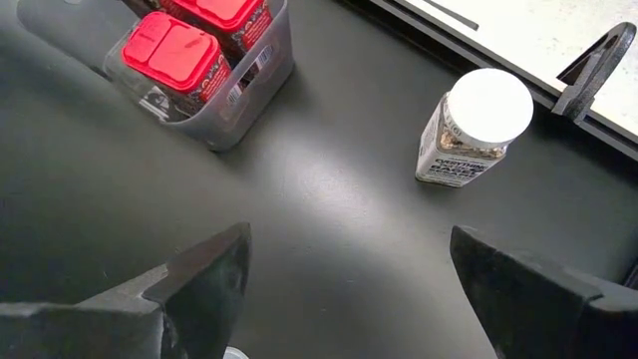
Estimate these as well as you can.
Prompt: Find the distance between the point at (452, 35) and the camera.
(a) 0.297 m
(b) 0.157 m
(c) 0.083 m
Response: (a)

Prompt: The point at (481, 206) to the point at (363, 120), how far?
(a) 0.249 m
(b) 0.063 m
(c) 0.126 m
(d) 0.032 m
Response: (c)

Prompt: Can you tell how far the point at (17, 271) is from the camera?
(a) 0.293 m
(b) 0.467 m
(c) 0.183 m
(d) 0.115 m
Response: (a)

Prompt: Estimate the camera's range to the point at (87, 32).
(a) 0.524 m
(b) 0.170 m
(c) 0.299 m
Response: (c)

Prompt: Compared with the point at (327, 314), is the point at (363, 120) closer to the camera?
(a) No
(b) Yes
Response: (a)

Prompt: What's the camera's distance to the point at (468, 33)?
(a) 0.294 m
(b) 0.144 m
Response: (a)

